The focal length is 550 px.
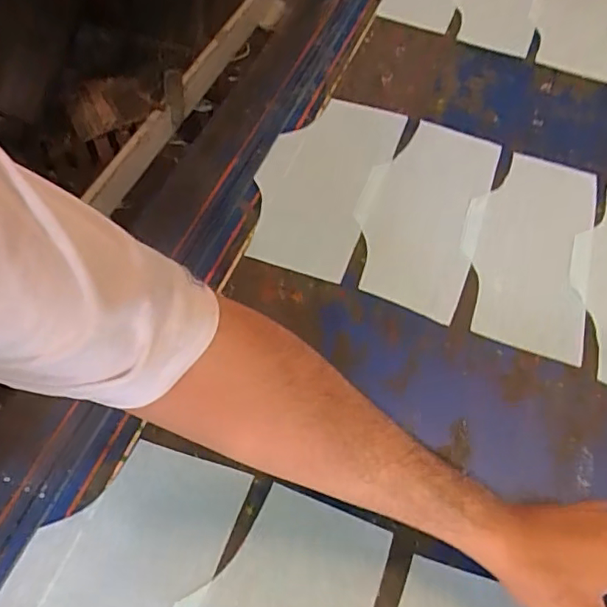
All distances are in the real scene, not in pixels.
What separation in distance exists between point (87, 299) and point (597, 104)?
0.764 m

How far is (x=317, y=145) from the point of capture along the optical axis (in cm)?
70.1

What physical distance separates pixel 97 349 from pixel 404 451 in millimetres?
206

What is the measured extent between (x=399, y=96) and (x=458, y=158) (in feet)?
0.476

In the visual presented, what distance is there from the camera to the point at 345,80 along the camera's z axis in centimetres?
77.8

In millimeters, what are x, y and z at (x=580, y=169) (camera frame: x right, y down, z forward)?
(326, -155, 706)

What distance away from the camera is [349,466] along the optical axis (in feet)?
1.125

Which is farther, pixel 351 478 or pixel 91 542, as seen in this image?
pixel 91 542

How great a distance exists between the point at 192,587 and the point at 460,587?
0.655 feet

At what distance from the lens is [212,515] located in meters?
0.413

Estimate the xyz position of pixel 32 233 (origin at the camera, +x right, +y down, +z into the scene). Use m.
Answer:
(-0.121, -0.031, 0.242)

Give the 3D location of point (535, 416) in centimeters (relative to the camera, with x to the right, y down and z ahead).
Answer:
(20.5, 10.3, 50.4)

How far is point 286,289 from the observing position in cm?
56.2

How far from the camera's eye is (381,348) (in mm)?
541

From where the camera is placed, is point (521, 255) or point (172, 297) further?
point (521, 255)

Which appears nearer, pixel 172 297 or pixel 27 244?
pixel 27 244

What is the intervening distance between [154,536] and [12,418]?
0.159 metres

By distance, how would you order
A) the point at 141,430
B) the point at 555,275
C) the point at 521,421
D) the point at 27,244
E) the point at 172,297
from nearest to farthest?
the point at 27,244 < the point at 172,297 < the point at 141,430 < the point at 521,421 < the point at 555,275

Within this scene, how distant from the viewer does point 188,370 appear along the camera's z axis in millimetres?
309

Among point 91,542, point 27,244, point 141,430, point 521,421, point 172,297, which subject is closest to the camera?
point 27,244

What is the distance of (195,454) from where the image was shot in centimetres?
44.6

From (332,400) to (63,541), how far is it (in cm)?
23.8

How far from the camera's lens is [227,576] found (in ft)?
1.282
